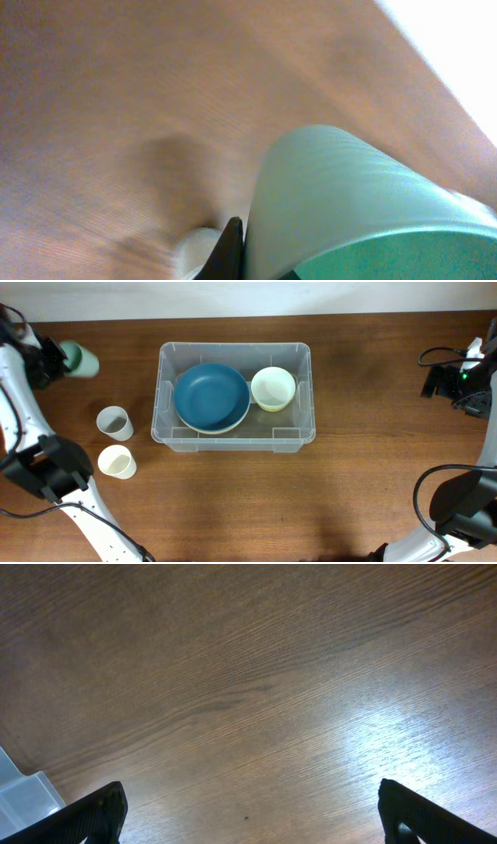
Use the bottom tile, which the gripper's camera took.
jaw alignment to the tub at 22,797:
29.5 cm left, 17.8 cm down.
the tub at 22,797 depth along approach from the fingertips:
17.4 cm.
